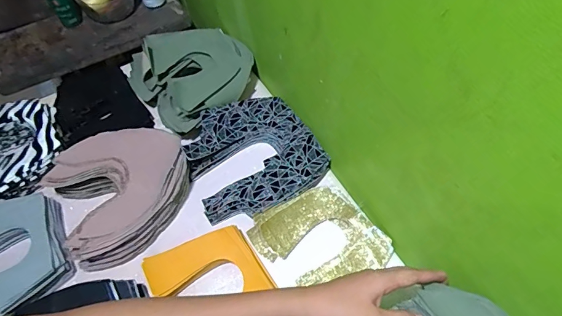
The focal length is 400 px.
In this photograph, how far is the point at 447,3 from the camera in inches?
10.67

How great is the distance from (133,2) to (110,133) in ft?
1.258

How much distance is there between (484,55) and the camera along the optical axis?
265mm

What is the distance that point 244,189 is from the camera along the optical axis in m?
0.565

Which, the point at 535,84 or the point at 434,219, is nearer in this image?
the point at 535,84

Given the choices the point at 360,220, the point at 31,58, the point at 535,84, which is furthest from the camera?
the point at 31,58

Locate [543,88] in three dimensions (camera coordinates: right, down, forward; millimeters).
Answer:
(152, -40, 233)

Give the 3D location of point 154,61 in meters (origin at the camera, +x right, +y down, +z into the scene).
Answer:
(-0.206, -0.158, 0.656)

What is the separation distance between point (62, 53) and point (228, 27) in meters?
0.340

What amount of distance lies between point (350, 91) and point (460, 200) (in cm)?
16.8

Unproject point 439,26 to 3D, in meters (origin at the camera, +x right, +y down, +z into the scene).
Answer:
(0.113, -0.093, 0.285)

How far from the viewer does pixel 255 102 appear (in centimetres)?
64.4

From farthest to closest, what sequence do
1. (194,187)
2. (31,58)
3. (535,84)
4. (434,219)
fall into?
(31,58) > (194,187) > (434,219) > (535,84)

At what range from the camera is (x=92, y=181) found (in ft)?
1.880

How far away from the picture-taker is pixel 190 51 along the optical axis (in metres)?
0.675

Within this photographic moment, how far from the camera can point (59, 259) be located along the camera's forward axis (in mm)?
509

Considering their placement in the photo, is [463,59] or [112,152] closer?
[463,59]

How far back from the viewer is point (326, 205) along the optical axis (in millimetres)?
552

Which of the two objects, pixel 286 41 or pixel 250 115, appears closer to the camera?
pixel 286 41

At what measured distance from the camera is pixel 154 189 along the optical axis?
540 millimetres

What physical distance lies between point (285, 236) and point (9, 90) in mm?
621

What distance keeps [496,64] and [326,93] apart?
260mm

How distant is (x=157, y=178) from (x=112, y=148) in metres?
0.097
